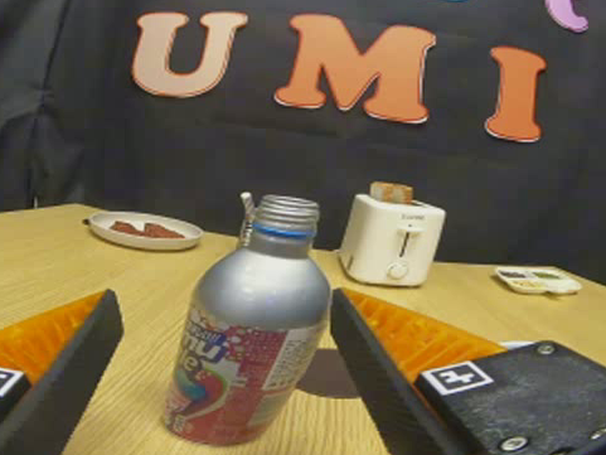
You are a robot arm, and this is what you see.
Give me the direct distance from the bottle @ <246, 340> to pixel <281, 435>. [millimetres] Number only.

113

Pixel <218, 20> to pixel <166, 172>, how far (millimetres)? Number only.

443

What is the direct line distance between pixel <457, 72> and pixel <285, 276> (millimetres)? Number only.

866

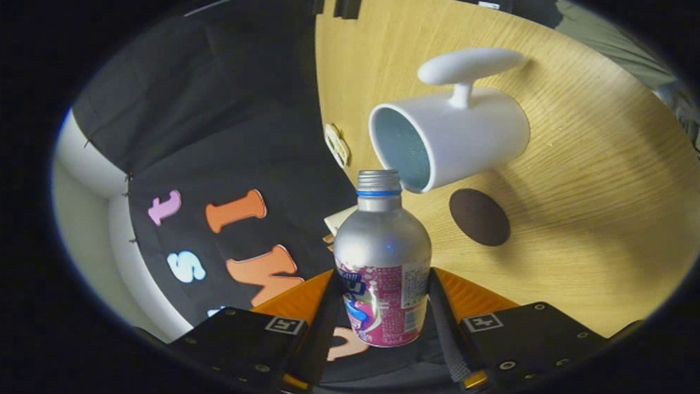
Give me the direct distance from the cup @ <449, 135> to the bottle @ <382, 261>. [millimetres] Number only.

77

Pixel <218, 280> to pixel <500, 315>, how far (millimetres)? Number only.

904

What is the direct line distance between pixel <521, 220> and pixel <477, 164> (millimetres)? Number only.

87

